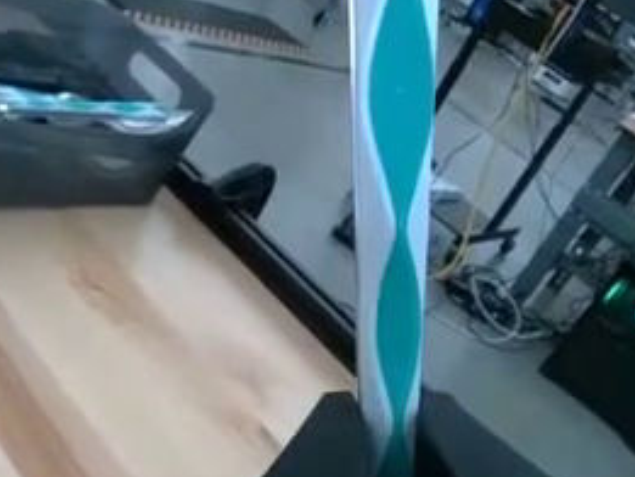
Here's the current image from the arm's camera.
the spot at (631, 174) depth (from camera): 9.5 feet
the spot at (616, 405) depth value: 8.5 feet
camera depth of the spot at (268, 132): 11.3 feet
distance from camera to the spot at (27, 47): 1.8 feet
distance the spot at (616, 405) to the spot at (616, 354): 0.6 feet
